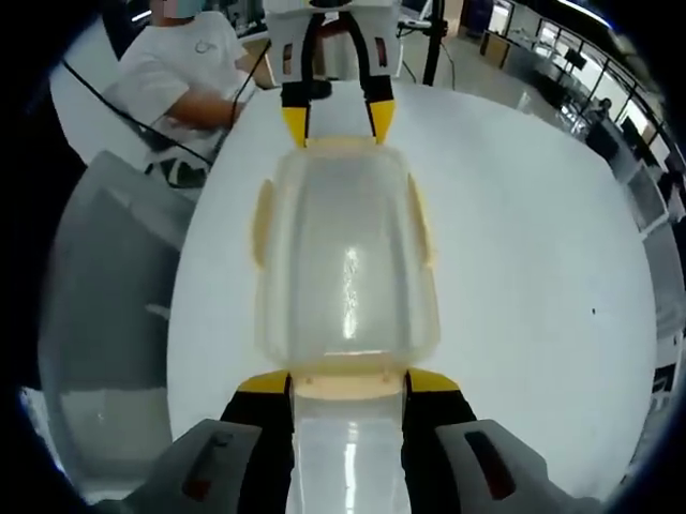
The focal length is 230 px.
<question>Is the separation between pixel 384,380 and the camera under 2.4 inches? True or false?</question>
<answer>false</answer>
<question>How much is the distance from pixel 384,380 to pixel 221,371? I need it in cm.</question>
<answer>That's roughly 17.7 centimeters.</answer>
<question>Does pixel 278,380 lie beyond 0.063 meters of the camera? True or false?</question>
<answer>true</answer>
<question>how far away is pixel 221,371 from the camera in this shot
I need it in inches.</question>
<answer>Maybe 7.5 inches.</answer>
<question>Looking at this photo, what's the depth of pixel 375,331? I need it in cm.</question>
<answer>It's roughly 16.4 centimeters from the lens.</answer>
